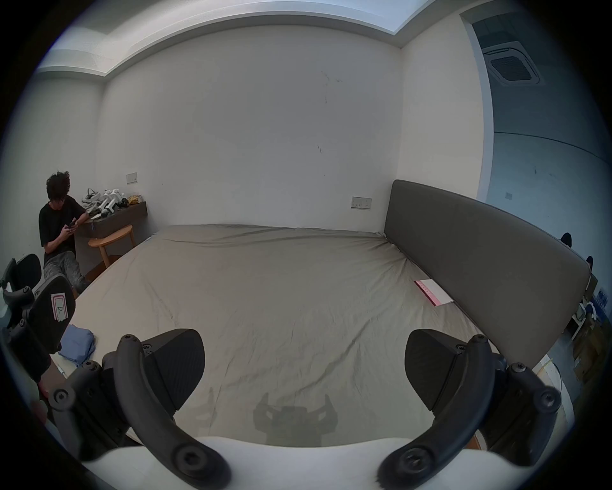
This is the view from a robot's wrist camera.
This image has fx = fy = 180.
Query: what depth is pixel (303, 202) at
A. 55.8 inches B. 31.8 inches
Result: A
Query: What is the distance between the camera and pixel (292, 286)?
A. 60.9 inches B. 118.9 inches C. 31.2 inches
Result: C
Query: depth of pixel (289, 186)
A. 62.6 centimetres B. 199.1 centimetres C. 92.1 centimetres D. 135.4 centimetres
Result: D
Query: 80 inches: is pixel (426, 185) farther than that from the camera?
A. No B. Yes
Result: A
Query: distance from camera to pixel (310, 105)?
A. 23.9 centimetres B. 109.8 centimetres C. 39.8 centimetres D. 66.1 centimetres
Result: B
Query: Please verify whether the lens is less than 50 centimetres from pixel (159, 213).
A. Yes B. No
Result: B
